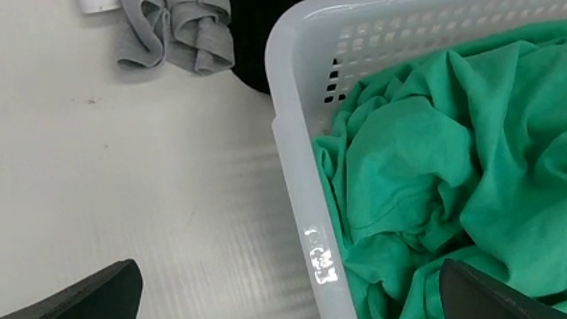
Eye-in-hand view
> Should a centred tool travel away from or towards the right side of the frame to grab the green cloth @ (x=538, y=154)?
towards
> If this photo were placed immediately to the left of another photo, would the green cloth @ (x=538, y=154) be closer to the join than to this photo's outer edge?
yes
